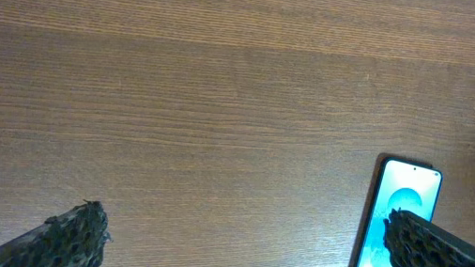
1. At what distance from the camera does the phone appear? Measure in centimeters. No need to be exact. Tell me briefly.
The camera is 34 cm from the phone.
2. Need the left-right offset of the phone wrt the fingertips. Measure in centimeters. No need to be exact. Tell me briefly.
Something like 18 cm to the right.
